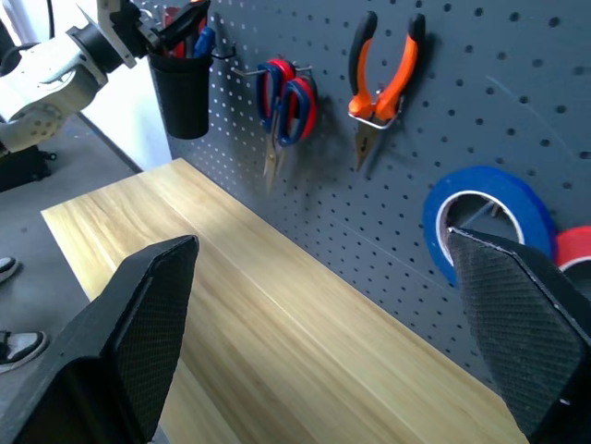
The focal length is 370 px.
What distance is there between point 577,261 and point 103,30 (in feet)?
1.43

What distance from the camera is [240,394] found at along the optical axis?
41.1 cm

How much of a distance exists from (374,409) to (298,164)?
30.5cm

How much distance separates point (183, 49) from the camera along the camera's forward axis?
1.422ft

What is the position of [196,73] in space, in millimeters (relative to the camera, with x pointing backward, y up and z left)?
(-441, 180, 115)

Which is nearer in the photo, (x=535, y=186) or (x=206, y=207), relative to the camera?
(x=535, y=186)

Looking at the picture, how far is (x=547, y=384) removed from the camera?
0.07 metres

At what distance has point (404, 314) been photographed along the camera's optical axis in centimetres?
46.2

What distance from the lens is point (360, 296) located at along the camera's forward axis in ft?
1.67

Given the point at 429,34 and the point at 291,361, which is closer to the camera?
the point at 429,34

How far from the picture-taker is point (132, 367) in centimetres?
6.4

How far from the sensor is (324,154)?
0.43 metres

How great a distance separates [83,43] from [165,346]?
1.234ft

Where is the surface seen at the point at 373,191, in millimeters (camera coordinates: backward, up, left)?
(-398, 33, -91)

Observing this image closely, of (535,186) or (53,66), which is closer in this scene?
(535,186)

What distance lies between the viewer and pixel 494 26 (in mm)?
242

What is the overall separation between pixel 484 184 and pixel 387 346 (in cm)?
24.7

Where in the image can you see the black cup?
(182, 92)
